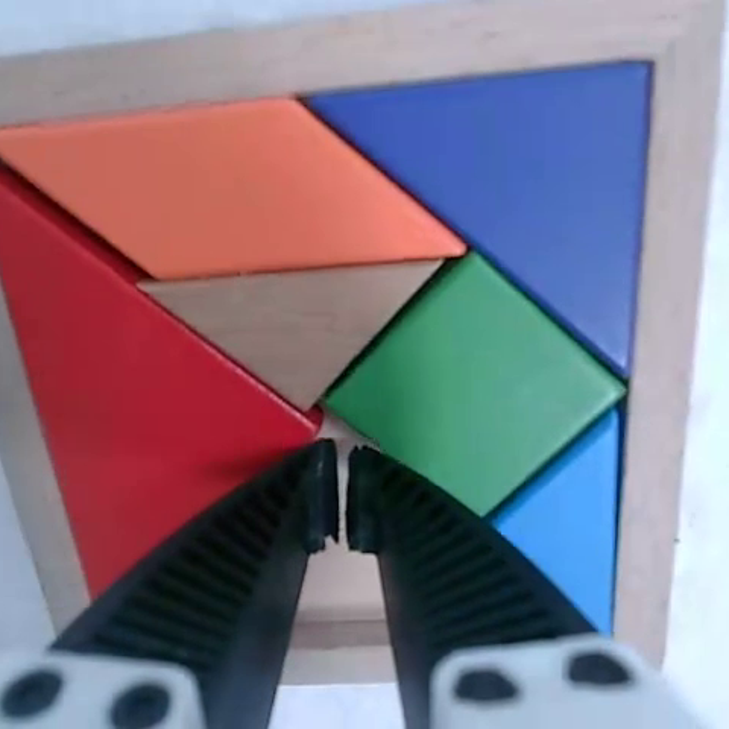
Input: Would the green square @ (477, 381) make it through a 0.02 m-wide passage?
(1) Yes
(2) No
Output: 2
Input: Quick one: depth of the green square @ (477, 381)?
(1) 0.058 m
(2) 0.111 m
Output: 2
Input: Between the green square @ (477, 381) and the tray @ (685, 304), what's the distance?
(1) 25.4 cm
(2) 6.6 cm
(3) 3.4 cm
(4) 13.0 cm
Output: 3
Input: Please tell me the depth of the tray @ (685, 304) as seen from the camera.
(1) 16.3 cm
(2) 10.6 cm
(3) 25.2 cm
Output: 2
